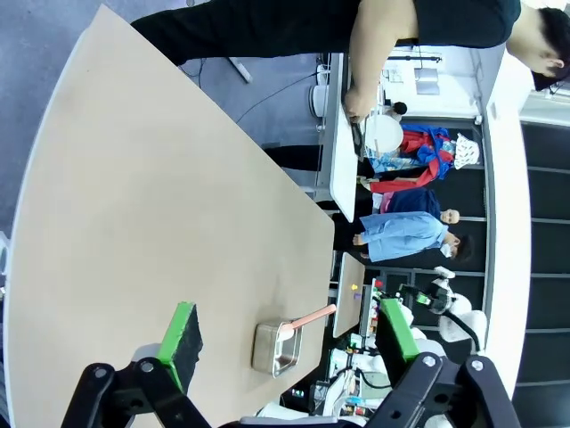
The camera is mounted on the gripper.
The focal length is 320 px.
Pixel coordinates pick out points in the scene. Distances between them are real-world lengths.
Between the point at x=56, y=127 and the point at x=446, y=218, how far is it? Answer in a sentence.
In the real scene, the point at x=446, y=218 and the point at x=56, y=127 are separated by 3035 mm, point to point.

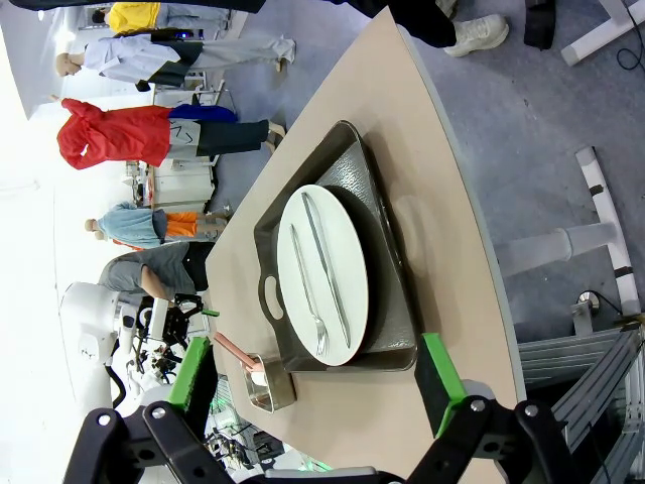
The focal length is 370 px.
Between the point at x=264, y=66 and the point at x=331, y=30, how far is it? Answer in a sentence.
In the real scene, the point at x=331, y=30 and the point at x=264, y=66 are separated by 1023 mm, point to point.

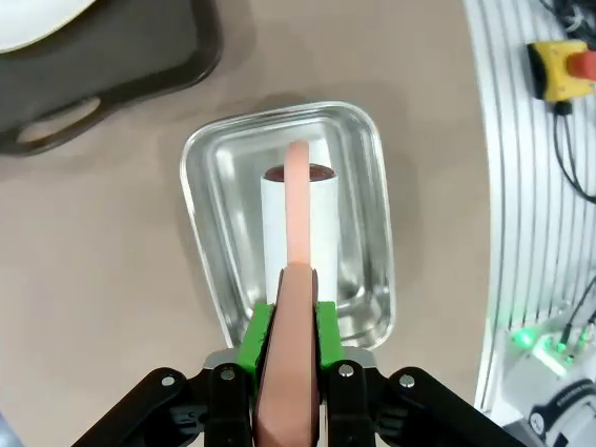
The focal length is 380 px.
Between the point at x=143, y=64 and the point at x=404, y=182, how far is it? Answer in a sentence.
In the real scene, the point at x=404, y=182 and the point at x=143, y=64 are separated by 226 mm, point to point.

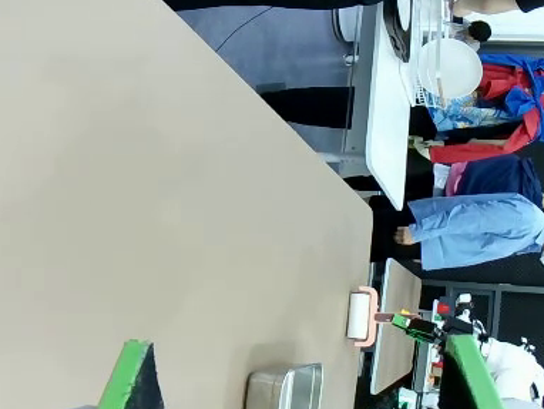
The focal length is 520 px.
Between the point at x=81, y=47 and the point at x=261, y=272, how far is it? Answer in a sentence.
In the real scene, the point at x=261, y=272 and the point at x=81, y=47 are separated by 416 mm, point to point.

